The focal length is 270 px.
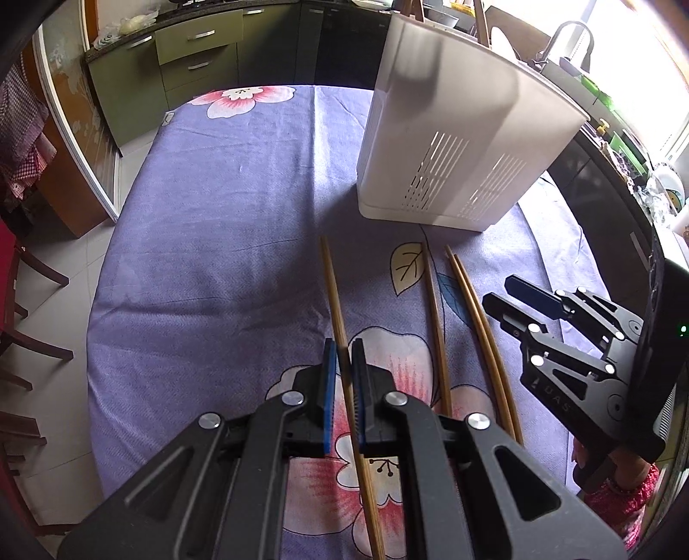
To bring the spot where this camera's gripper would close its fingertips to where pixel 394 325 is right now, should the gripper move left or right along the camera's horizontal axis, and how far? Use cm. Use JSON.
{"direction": "right", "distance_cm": 3.6}

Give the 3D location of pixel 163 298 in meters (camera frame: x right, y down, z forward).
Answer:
(-0.128, 0.011, 0.159)

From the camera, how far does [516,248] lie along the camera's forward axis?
9.12 inches

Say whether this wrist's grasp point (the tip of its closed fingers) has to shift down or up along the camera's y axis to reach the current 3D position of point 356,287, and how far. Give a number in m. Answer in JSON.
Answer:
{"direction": "up", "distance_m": 0.032}

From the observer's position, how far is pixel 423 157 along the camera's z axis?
149mm

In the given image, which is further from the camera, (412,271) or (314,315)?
(412,271)

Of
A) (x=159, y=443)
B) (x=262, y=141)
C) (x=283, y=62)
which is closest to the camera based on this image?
(x=159, y=443)

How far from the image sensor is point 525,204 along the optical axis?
0.271 m

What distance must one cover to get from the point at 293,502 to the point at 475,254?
0.788 ft

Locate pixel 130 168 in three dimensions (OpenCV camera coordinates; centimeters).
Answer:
(-125.9, -67.7, 108.4)

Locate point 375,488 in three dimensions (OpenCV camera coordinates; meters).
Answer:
(0.021, 0.130, 0.129)

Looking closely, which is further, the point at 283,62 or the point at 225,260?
the point at 283,62

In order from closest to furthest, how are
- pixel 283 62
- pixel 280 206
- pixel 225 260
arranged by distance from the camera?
pixel 225 260
pixel 280 206
pixel 283 62

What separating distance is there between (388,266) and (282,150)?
0.159 metres

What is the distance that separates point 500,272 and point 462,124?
14.5 centimetres

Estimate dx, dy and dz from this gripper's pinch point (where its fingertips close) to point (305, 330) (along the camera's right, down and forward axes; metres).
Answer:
(-0.023, -0.004, 0.036)

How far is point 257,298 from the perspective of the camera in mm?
171

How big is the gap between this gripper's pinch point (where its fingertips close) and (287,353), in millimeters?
46

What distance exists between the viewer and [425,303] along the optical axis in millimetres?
190

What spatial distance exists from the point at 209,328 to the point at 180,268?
0.179 ft

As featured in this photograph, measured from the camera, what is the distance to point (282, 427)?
0.217 ft

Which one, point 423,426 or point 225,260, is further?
point 225,260

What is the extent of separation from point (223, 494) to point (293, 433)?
0.095ft

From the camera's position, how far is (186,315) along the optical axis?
0.158 meters

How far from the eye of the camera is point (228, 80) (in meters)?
1.178

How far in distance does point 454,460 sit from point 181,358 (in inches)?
6.42

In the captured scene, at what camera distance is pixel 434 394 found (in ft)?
0.529
